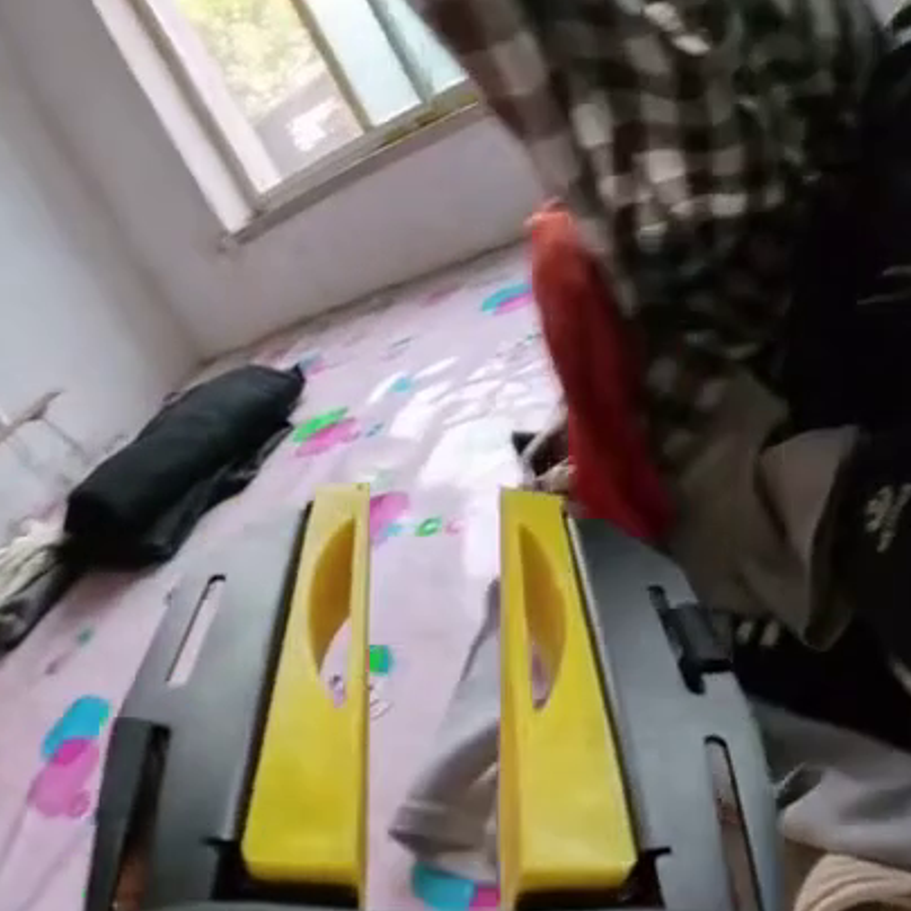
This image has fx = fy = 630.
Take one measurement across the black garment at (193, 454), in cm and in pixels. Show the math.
Actual span ≈ 56.8 cm
Edges: (81, 560), (284, 370)
Apparent span = √((284 − 81)² + (560 − 370)²) = 278 px
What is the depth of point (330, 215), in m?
1.86
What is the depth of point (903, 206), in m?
0.23
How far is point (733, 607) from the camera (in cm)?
35.9
